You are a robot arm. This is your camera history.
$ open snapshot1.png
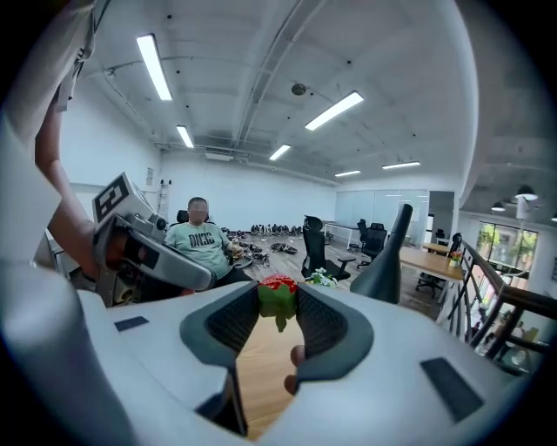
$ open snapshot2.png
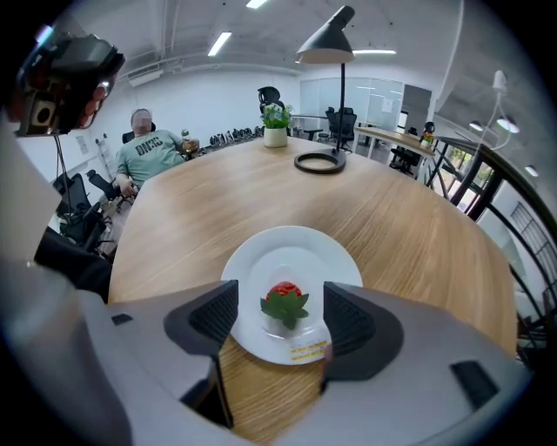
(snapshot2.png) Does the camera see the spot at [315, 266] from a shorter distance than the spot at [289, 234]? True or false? True
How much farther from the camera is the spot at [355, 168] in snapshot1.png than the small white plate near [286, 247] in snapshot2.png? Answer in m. 4.86 m
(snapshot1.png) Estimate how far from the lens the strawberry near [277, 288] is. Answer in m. 0.10 m
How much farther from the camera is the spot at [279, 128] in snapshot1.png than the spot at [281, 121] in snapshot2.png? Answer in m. 3.10 m
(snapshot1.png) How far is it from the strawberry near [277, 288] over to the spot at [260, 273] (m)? 2.52 m
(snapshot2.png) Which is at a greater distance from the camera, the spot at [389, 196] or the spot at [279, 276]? The spot at [389, 196]
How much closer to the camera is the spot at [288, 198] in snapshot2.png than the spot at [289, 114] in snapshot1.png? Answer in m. 2.58 m
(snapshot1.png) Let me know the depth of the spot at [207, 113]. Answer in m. 2.45 m
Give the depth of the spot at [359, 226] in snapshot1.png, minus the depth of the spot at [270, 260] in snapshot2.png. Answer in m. 4.02 m
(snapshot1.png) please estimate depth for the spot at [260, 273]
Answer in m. 2.39 m
